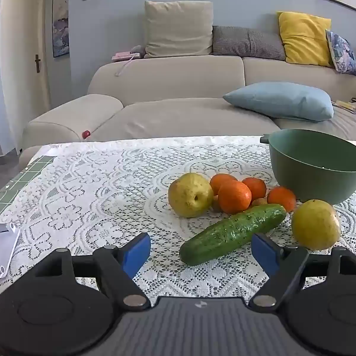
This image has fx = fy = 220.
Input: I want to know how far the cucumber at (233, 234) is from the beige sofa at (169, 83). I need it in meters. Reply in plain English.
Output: About 1.199 m.
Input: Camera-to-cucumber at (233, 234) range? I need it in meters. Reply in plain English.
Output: I'd estimate 0.241 m.
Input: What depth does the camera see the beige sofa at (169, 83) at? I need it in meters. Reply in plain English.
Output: The camera is 1.254 m from the beige sofa at (169, 83).
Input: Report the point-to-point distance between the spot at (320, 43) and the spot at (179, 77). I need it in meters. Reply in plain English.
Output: I get 1.042 m.
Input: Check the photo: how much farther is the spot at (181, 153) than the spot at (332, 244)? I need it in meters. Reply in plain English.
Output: Around 0.318 m deeper.
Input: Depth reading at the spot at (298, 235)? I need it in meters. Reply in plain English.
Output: The camera is 0.235 m from the spot at (298, 235).
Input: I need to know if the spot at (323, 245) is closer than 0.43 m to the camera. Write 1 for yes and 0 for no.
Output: 1
